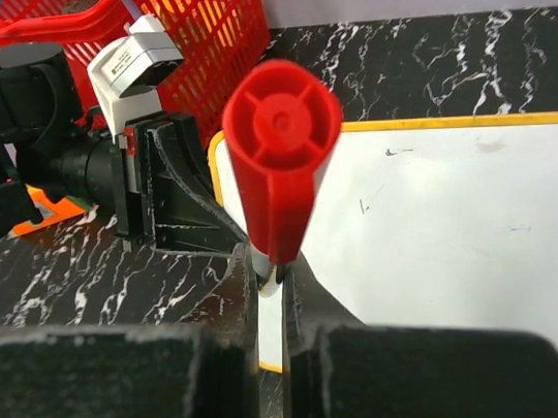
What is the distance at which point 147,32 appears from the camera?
0.26 meters

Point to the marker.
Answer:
(282, 150)

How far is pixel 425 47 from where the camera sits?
0.54 meters

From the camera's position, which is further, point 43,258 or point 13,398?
point 43,258

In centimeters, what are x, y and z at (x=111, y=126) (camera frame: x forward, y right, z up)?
(27.5, -11.5, 5.7)

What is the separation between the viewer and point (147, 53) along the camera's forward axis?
255 mm

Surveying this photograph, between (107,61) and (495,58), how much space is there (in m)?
0.45

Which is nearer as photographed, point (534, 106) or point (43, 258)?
point (534, 106)

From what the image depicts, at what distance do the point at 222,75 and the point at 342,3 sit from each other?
0.723 ft

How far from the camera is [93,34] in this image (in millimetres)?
372

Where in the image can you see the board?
(438, 232)

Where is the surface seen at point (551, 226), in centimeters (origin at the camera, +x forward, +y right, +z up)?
(23.7, 16.1, -1.0)

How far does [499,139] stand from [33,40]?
443 mm

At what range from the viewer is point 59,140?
0.31 metres

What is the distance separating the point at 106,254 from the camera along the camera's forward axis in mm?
527

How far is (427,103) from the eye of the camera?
484mm

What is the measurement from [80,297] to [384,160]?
0.42 meters

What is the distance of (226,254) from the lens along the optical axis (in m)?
0.31

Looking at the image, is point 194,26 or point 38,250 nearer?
point 194,26
